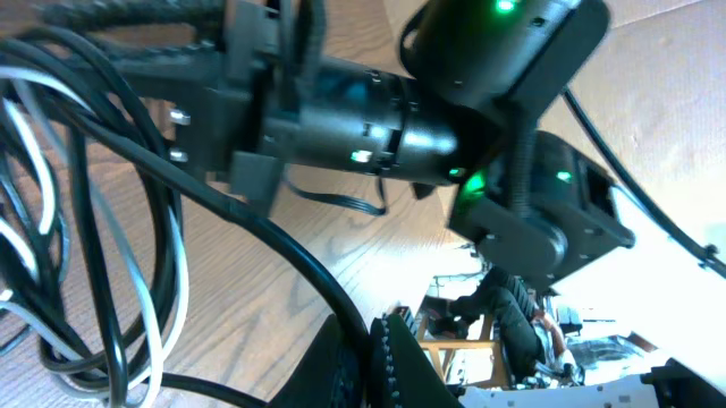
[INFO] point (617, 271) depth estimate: 0.19 m.
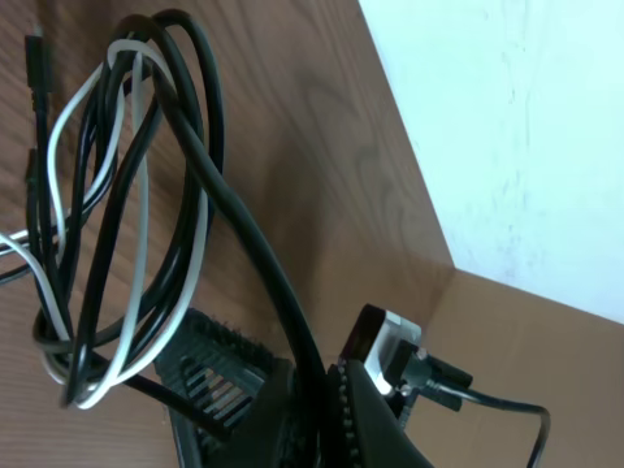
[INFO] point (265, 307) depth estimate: 0.44 m.
